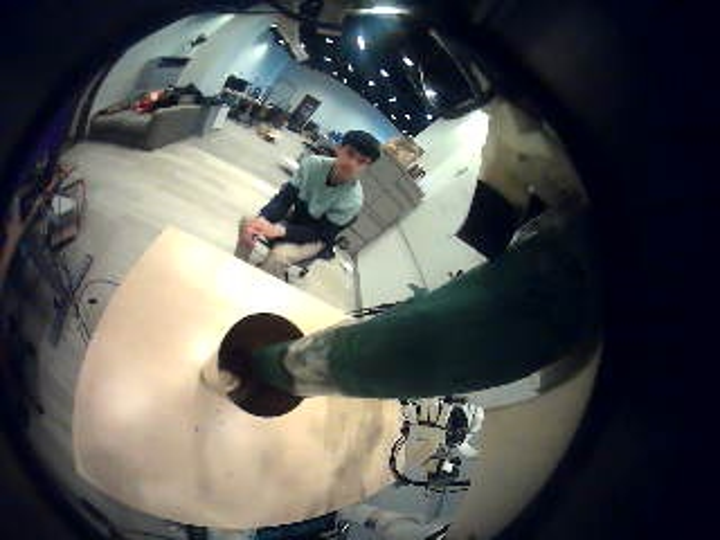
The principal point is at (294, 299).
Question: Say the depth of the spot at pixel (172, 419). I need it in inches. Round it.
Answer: 10 in

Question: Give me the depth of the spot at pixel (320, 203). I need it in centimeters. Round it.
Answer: 84 cm

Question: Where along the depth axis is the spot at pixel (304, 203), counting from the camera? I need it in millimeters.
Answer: 898 mm

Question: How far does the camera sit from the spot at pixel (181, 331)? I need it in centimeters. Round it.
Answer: 33 cm

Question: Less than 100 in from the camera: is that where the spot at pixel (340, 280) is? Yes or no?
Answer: yes

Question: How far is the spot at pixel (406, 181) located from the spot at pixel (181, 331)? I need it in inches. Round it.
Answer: 93 in

